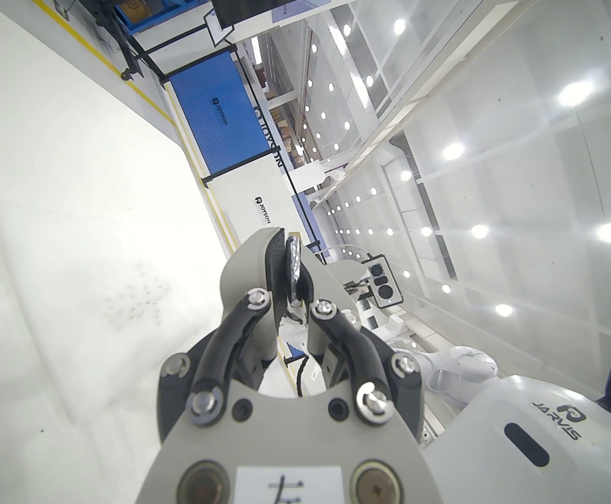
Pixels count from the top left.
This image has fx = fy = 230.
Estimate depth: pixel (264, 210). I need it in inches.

121.2 inches.

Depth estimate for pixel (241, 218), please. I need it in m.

3.095 meters.

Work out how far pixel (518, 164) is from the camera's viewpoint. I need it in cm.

324.8 centimeters.

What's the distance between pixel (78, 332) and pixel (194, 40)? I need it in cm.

360.8 centimeters.

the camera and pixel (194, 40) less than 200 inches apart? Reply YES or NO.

YES.

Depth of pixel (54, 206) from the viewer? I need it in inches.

8.8 inches.

